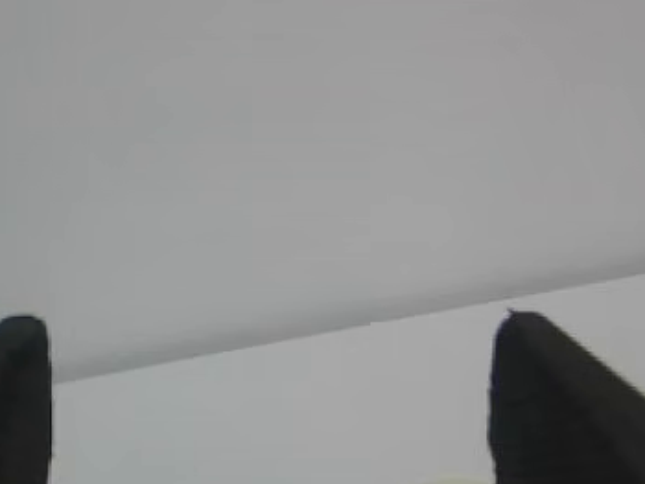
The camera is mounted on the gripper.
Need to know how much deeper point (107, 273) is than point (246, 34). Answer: ~9.2 centimeters.
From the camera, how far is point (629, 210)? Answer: ~70.6 centimeters.
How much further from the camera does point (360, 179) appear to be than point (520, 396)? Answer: ~54.7 centimeters.
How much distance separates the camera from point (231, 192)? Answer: ~65.1 centimeters.
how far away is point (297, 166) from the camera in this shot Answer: ~64.6 centimeters.
